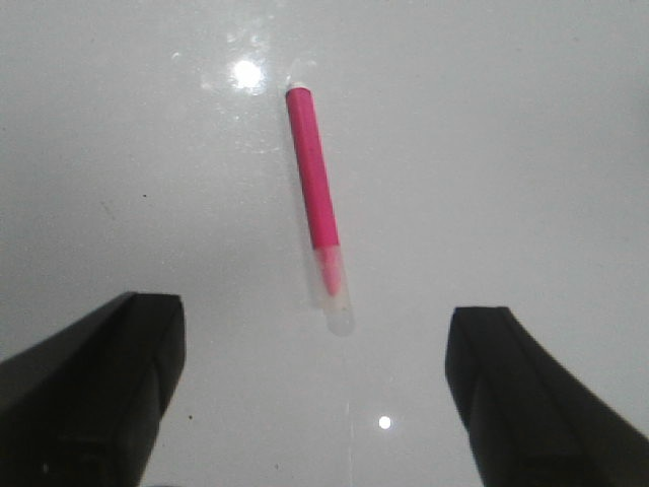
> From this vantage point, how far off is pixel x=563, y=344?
around 28 centimeters
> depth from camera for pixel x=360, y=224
around 29 centimeters
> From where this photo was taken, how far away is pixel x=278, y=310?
around 28 centimeters
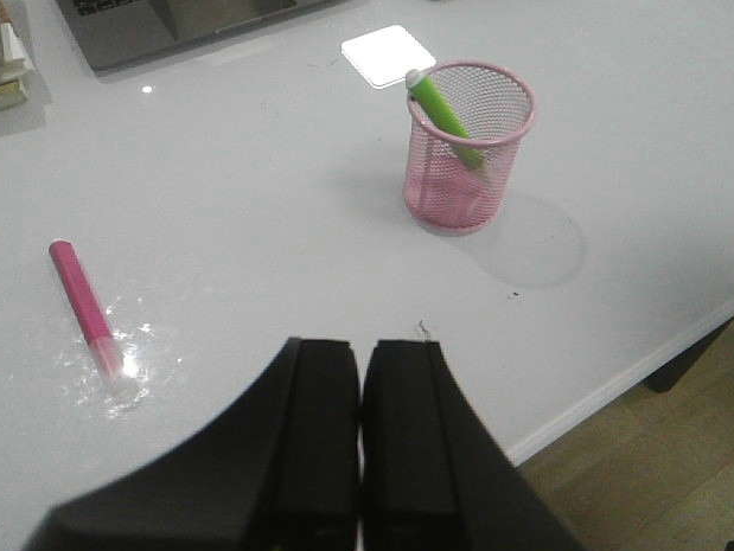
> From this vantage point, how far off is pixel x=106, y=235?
around 45 centimeters
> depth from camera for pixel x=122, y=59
around 55 centimeters
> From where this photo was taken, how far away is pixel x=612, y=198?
around 48 centimeters
